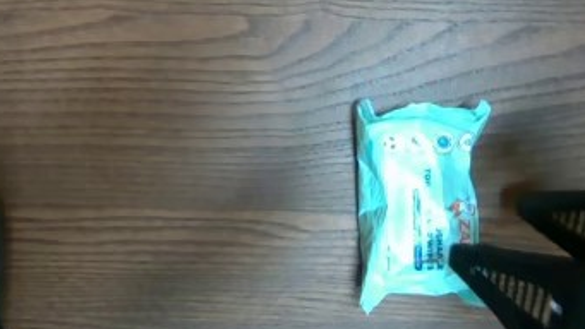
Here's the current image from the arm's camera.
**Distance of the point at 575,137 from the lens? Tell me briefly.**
36.2 centimeters.

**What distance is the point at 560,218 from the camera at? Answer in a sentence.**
It's roughly 33.0 centimeters from the lens.

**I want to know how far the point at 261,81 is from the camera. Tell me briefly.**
35.0 centimeters from the camera.

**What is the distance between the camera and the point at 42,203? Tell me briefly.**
Somewhere near 34.8 centimeters.

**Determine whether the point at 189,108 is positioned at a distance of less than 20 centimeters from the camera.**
no

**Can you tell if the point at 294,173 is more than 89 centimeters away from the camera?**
no

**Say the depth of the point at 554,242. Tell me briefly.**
Approximately 33.4 centimeters.

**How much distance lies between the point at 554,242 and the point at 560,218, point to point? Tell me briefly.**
Just about 1.5 centimeters.

